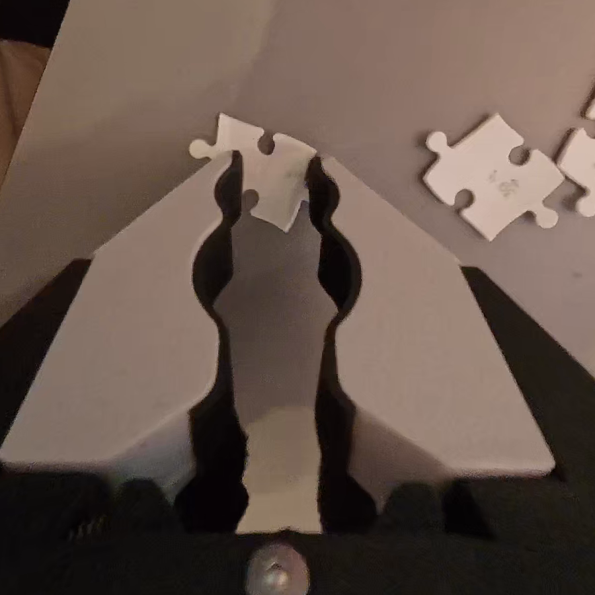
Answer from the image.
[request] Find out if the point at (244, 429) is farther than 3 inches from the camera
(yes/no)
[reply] Yes
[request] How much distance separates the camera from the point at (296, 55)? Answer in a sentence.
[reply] I'd estimate 5.6 inches.
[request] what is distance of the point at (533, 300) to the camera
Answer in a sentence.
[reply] That's 6.3 inches.
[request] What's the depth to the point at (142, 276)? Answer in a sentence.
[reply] That's 3.6 inches.
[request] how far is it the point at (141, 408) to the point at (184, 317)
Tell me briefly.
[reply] About 0.7 inches apart.
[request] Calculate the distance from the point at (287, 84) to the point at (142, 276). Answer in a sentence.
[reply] The distance is about 3.2 inches.
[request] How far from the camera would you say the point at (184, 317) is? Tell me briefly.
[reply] Looks like 3.3 inches.
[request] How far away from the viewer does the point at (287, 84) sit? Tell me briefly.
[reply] 5.7 inches from the camera.
